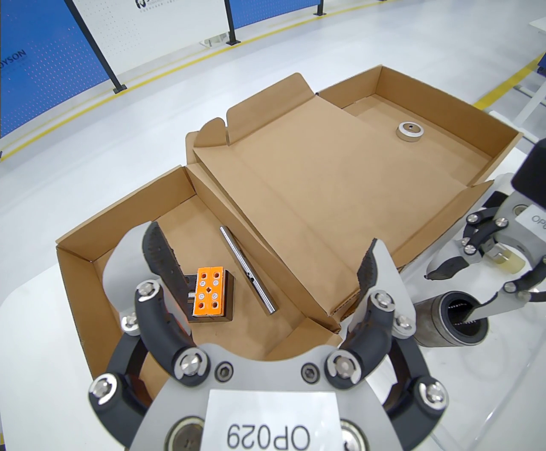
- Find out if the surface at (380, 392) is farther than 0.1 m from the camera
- yep
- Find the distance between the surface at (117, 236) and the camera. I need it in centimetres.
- 32.0 cm
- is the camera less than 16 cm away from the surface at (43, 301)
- nope
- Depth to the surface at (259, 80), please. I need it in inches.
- 78.8 in
